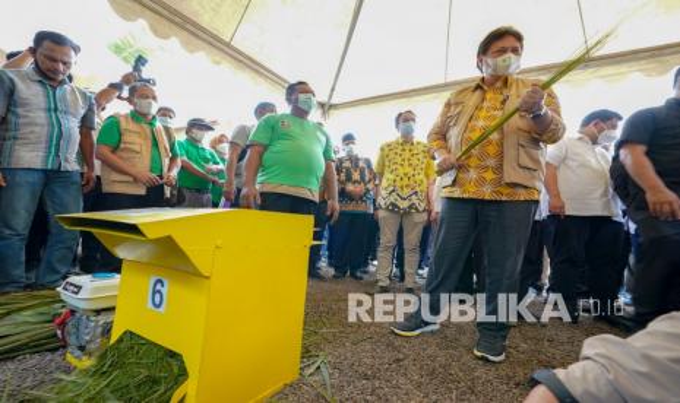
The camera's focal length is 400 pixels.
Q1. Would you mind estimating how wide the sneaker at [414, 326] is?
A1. Close to 0.13 metres.

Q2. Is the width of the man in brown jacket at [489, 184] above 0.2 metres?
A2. Yes.

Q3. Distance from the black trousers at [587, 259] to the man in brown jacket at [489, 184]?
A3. ~1.60 metres

